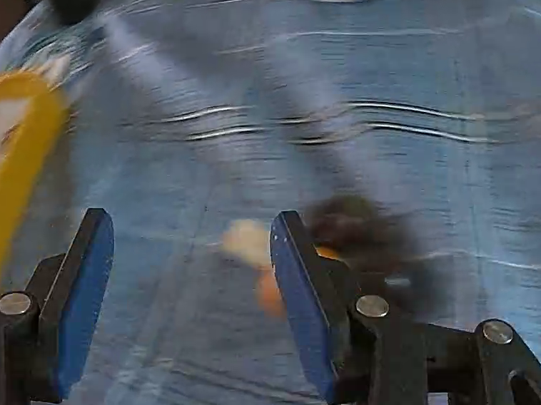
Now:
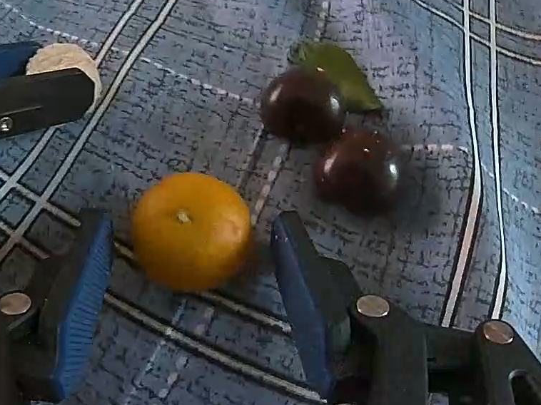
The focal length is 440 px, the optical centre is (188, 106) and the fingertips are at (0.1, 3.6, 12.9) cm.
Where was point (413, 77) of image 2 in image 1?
[415, 202]
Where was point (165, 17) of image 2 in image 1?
[220, 204]
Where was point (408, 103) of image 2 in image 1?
[414, 224]
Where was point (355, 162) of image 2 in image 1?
[377, 287]
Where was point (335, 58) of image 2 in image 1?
[352, 205]
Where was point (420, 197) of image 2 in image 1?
[430, 296]
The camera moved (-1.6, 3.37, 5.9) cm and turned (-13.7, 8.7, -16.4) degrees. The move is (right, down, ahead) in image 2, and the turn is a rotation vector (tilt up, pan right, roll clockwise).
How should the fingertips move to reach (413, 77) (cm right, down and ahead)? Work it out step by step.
Match in image 1: (415, 202)
Lens distortion: noticeable, but triangulation still works here
Corrected for the turn = (415, 202) rotated by (13.7, -8.7, 16.4) degrees = (312, 139)
Disparity in x = 312 - 413 = -101 px
Pixels from centre = 312 - 188 = 124 px
Depth = (focal length * move right - pixels from centre * move ahead) / disparity = (440 * (-1.6) - 124 * 5.9) / (-101) = (-704 - 731.6) / (-101) = -1435.6 / (-101) = 14.2 cm
Right of the camera ≈ 8.0 cm
Down from the camera ≈ -1.1 cm
From the fingertips = (right, down, depth) - fingertips = (8.0, -1.1, 14.2) - (0.1, 3.6, 12.9) = (7.9, -4.7, 1.3) cm
If I closed now, would that point be between the fingertips? no
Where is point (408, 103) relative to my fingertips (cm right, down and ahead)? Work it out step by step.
Match in image 1: (414, 224)
Lens distortion: noticeable, but triangulation still works here
Corrected for the turn = (414, 224) rotated by (13.7, -8.7, 16.4) degrees = (304, 157)
Disparity in x = 304 - 408 = -104 px
Pixels from centre = 304 - 188 = 116 px
Depth = (focal length * move right - pixels from centre * move ahead) / disparity = (440 * (-1.6) - 116 * 5.9) / (-104) = (-704 - 684.4) / (-104) = -1388.4 / (-104) = 13.4 cm
Right of the camera ≈ 7.4 cm
Down from the camera ≈ -0.1 cm
From the fingertips = (right, down, depth) - fingertips = (7.4, -0.1, 13.4) - (0.1, 3.6, 12.9) = (7.3, -3.7, 0.5) cm
If I closed now, would that point be between the fingertips? no
